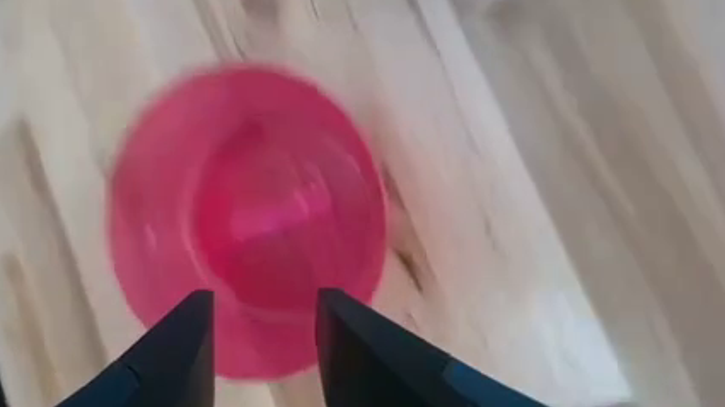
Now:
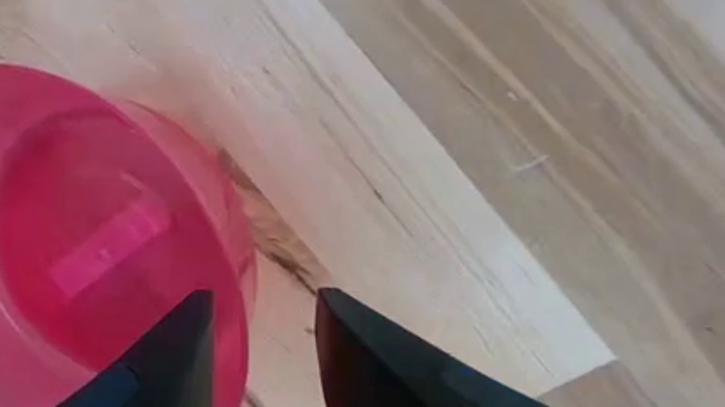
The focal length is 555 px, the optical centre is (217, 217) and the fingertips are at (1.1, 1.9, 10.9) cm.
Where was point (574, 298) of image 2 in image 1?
[612, 341]
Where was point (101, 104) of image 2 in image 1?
[311, 114]
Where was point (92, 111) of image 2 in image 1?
[303, 117]
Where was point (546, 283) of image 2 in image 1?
[591, 320]
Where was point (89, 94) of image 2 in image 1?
[305, 105]
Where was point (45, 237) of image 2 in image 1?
[239, 195]
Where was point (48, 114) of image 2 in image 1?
[270, 111]
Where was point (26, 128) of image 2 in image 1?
[256, 116]
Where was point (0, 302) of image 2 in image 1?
[186, 231]
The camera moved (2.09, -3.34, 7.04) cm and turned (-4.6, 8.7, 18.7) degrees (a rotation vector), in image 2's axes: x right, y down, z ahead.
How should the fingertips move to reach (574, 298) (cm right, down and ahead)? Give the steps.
In image 1: (612, 341)
Lens distortion: small
Corrected for the turn = (612, 341) rotated by (4.6, -8.7, -18.7) degrees = (506, 180)
Disparity in y = 180 − 298 = -118 px
Pixels from centre = 180 − 217 = -37 px
Depth = (focal length × move down − pixels from centre × move ahead) / disparity = (555 × (-3.34) − (-37) × 7.04) / (-118) = (-1853.7 − (-260.48)) / (-118) = -1593.22 / (-118) = 13.5 cm
Right of the camera = (x − centre x) × depth / focal length = (574 − 217) × 13.5 / 555 = 8.7 cm
Down from the camera = (y − centre y) × depth / focal length = (298 − 217) × 13.5 / 555 = 2.0 cm
From the fingertips = (right, down, depth) − fingertips = (8.7, 2.0, 13.5) − (1.1, 1.9, 10.9) = (7.6, 0.1, 2.6) cm
Is that point where the fingertips would close? no
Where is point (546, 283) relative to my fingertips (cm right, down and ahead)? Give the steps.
In image 1: (591, 320)
Lens distortion: small
Corrected for the turn = (591, 320) rotated by (4.6, -8.7, -18.7) degrees = (484, 167)
Disparity in y = 167 − 283 = -116 px
Pixels from centre = 167 − 217 = -50 px
Depth = (focal length × move down − pixels from centre × move ahead) / disparity = (555 × (-3.34) − (-50) × 7.04) / (-116) = (-1853.7 − (-352)) / (-116) = -1501.7 / (-116) = 12.9 cm
Right of the camera = (x − centre x) × depth / focal length = (546 − 217) × 12.9 / 555 = 7.6 cm
Down from the camera = (y − centre y) × depth / focal length = (283 − 217) × 12.9 / 555 = 1.5 cm
From the fingertips = (right, down, depth) − fingertips = (7.6, 1.5, 12.9) − (1.1, 1.9, 10.9) = (6.5, -0.4, 2.0) cm
Is that point where the fingertips would close? no
